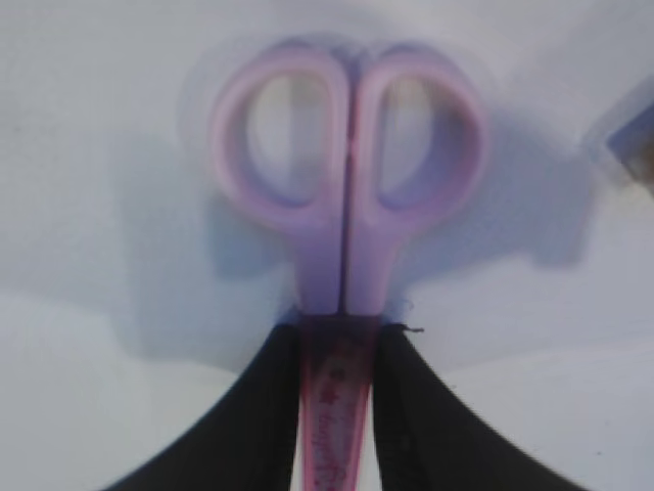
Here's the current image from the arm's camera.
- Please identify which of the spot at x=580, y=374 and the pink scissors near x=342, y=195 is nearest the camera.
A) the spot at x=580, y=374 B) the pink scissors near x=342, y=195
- B
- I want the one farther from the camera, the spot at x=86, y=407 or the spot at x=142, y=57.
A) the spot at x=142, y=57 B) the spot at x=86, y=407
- B
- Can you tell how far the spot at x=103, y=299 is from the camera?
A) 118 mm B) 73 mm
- A
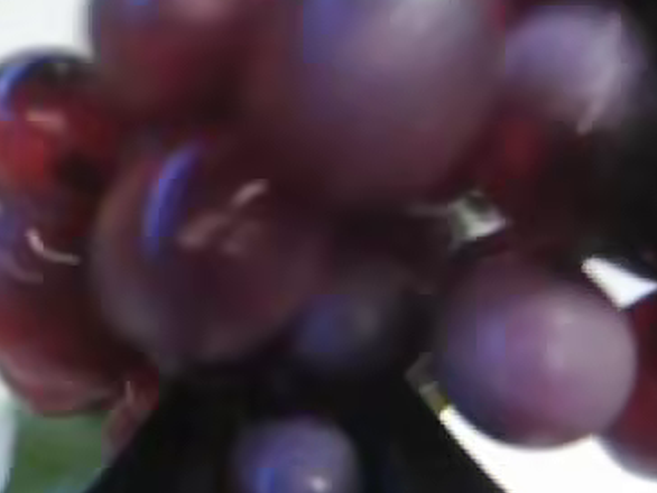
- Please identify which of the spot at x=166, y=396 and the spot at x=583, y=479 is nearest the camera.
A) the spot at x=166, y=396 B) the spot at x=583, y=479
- A
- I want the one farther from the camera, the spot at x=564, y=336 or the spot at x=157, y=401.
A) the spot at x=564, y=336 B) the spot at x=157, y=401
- B
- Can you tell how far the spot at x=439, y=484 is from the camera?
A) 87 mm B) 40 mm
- A
